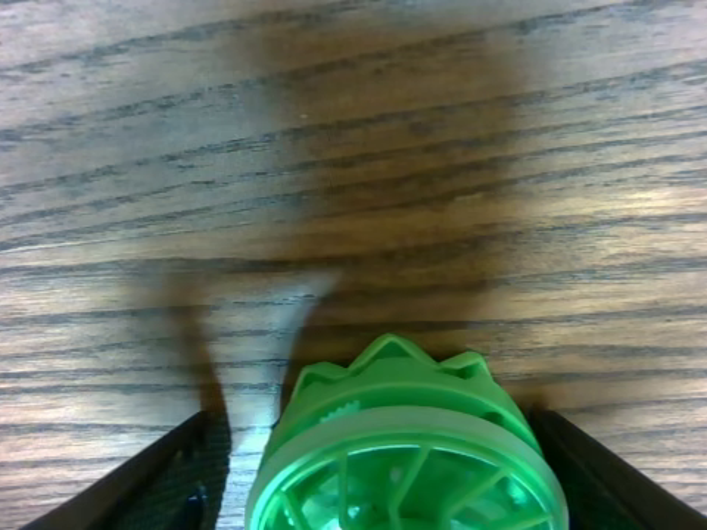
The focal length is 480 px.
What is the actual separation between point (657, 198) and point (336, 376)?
61mm

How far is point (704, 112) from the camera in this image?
0.071 metres

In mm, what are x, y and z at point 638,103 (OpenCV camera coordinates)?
(44, -25, 71)

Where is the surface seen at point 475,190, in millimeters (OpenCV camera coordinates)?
(20, -12, 77)

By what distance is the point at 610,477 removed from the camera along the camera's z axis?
65mm

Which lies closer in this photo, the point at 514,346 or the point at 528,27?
the point at 528,27

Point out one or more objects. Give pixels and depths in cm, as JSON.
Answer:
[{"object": "green finned wheel toy", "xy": [404, 457], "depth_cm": 6.9}]

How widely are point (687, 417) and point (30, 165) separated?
0.129 metres

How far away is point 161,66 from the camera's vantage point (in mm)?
71

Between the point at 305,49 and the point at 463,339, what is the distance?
0.056 m

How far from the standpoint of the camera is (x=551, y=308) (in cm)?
8.5

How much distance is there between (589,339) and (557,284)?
0.014m

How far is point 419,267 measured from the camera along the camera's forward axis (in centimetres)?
8.2

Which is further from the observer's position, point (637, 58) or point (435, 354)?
point (435, 354)

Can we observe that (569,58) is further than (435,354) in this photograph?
No

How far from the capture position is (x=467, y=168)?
7.5 centimetres

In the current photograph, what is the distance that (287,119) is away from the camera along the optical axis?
0.073 metres

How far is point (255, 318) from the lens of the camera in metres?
0.087
